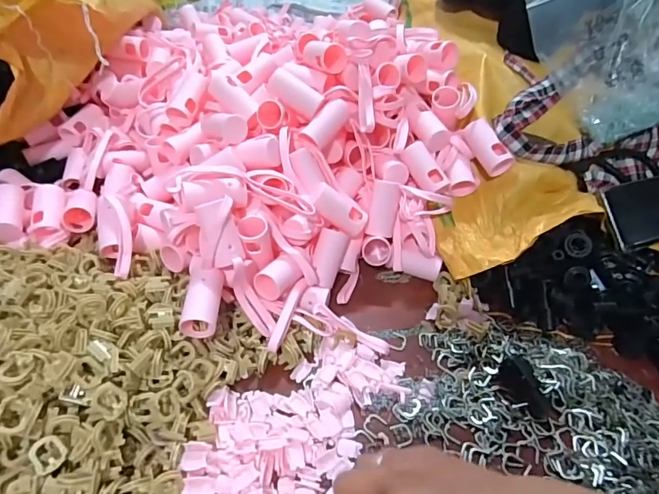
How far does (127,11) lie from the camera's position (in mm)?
622

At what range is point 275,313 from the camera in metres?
0.442

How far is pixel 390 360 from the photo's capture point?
444mm

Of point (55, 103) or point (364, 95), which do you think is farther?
point (55, 103)

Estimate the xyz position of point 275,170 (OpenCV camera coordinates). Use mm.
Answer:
(-58, -84, 482)

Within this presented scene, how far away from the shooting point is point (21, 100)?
0.524 metres

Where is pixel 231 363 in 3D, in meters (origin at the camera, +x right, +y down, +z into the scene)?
(-0.090, 0.108, 0.410)

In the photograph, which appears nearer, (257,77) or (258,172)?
(258,172)

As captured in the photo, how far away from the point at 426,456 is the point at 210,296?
0.767 feet

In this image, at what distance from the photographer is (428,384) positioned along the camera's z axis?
42.3cm

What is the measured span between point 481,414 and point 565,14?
0.431m

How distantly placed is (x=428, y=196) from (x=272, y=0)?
2.411 ft

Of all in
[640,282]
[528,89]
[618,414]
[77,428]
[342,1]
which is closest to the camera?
[77,428]

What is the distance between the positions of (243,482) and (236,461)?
1.7 centimetres

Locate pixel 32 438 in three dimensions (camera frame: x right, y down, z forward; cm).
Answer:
(-21.9, 14.1, 32.7)

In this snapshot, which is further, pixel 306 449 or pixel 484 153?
pixel 484 153

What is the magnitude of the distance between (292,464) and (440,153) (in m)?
0.364

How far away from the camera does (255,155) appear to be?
19.02 inches

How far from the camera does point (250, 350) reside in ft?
1.425

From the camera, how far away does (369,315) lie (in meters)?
0.482

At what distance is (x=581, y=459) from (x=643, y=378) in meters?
0.129

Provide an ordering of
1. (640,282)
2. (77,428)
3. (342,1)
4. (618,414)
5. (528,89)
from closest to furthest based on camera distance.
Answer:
1. (77,428)
2. (618,414)
3. (640,282)
4. (528,89)
5. (342,1)

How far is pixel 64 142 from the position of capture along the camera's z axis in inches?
23.81
